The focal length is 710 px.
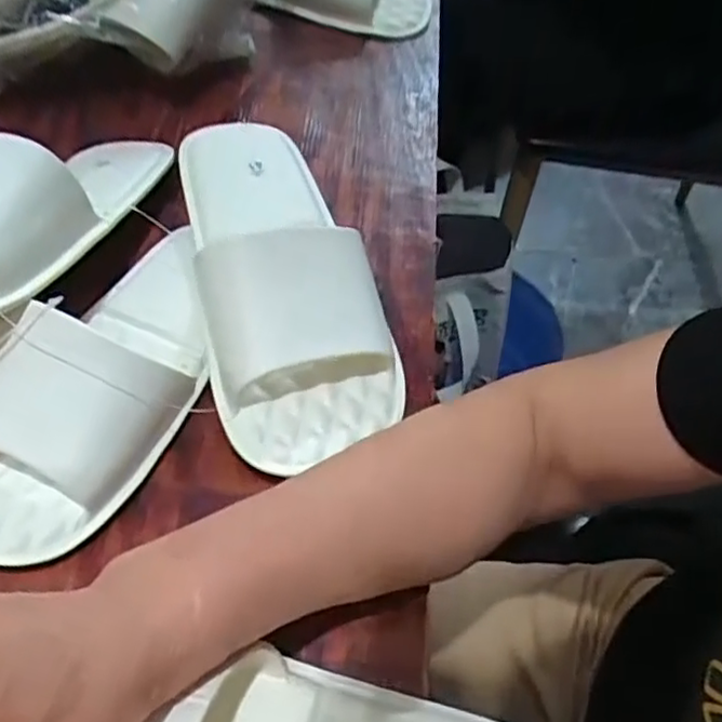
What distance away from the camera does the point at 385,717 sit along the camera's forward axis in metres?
0.293

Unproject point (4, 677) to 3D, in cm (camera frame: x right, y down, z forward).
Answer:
(-10.1, 8.9, 20.2)

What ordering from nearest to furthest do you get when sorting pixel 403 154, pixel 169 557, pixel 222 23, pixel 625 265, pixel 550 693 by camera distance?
pixel 169 557 < pixel 550 693 < pixel 403 154 < pixel 222 23 < pixel 625 265

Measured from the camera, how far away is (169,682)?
0.235 metres

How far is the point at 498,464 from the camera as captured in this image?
31.5 cm

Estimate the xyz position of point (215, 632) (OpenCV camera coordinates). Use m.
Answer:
(-0.051, 0.095, 0.250)

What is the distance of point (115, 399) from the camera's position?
34.3 centimetres

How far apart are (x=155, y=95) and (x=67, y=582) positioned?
0.368 m

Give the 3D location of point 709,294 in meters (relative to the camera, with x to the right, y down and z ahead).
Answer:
(0.664, -0.127, 1.358)

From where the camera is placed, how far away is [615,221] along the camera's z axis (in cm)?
146.6

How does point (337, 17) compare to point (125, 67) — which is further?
point (337, 17)

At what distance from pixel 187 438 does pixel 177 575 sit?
13.0 centimetres

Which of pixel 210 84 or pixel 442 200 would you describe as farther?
pixel 442 200

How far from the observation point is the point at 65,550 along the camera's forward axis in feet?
1.094

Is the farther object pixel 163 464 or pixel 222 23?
pixel 222 23

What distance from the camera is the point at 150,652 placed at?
231mm

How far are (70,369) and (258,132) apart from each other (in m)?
0.211

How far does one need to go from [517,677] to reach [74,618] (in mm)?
329

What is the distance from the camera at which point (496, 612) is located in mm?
485

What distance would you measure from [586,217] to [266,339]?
3.900ft

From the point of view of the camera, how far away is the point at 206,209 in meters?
0.444

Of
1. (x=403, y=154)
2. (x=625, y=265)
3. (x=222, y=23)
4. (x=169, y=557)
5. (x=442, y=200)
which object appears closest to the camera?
(x=169, y=557)

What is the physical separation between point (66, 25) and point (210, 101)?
0.115 m
